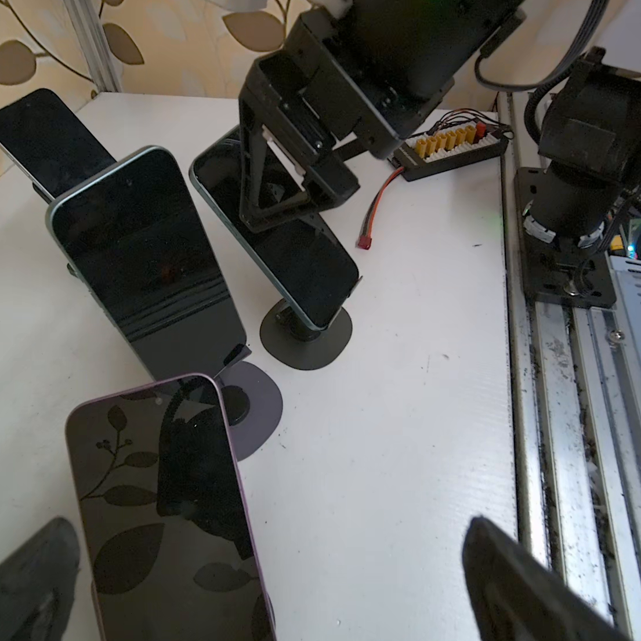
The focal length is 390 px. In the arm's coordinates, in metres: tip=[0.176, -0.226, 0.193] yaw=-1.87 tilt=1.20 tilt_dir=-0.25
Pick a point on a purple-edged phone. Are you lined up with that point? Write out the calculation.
Purple-edged phone: at (181, 603)
Where the gripper would land, going straight down: (305, 624)
Offset right in the image ≈ -0.047 m
Offset up in the image ≈ -0.002 m
Image right, in the arm's axes = (cos(yaw), sin(yaw)) = (cos(-1.87), sin(-1.87)) = (-0.295, -0.956)
Image up, in the arm's axes = (-sin(yaw), cos(yaw)) = (0.956, -0.295)
Move = offset right × image right + offset up × image up = -0.047 × (-0.295, -0.956) + (-0.002) × (0.956, -0.295) = (0.012, 0.046) m
New position = tip + move = (0.176, -0.226) + (0.012, 0.046) = (0.188, -0.180) m
Distance to move = √(0.012² + 0.046²) = 0.048 m
Lined up (within 0.02 m)? 0.048 ≥ 0.02, so no
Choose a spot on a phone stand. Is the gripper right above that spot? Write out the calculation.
Phone stand: at (301, 346)
Where the gripper would land, going straight down: (305, 624)
Offset right in the image ≈ 0.006 m
Offset up in the image ≈ 0.186 m
Image right, in the arm's axes = (cos(yaw), sin(yaw)) = (cos(-1.87), sin(-1.87)) = (-0.295, -0.956)
Image up, in the arm's axes = (-sin(yaw), cos(yaw)) = (0.956, -0.295)
Move = offset right × image right + offset up × image up = 0.006 × (-0.295, -0.956) + 0.186 × (0.956, -0.295) = (0.176, -0.061) m
New position = tip + move = (0.176, -0.226) + (0.176, -0.061) = (0.352, -0.287) m
Distance to move = √(0.176² + (-0.061)²) = 0.186 m
Lined up (within 0.02 m)? 0.186 ≥ 0.02, so no
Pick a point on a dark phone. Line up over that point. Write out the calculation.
Dark phone: at (127, 228)
Where the gripper would land, going straight down: (305, 624)
Offset right in the image ≈ -0.076 m
Offset up in the image ≈ 0.138 m
Image right, in the arm's axes = (cos(yaw), sin(yaw)) = (cos(-1.87), sin(-1.87)) = (-0.295, -0.956)
Image up, in the arm's axes = (-sin(yaw), cos(yaw)) = (0.956, -0.295)
Move = offset right × image right + offset up × image up = -0.076 × (-0.295, -0.956) + 0.138 × (0.956, -0.295) = (0.154, 0.032) m
New position = tip + move = (0.176, -0.226) + (0.154, 0.032) = (0.330, -0.194) m
Distance to move = √(0.154² + 0.032²) = 0.157 m
Already lined up (within 0.02 m)? 0.157 ≥ 0.02, so no
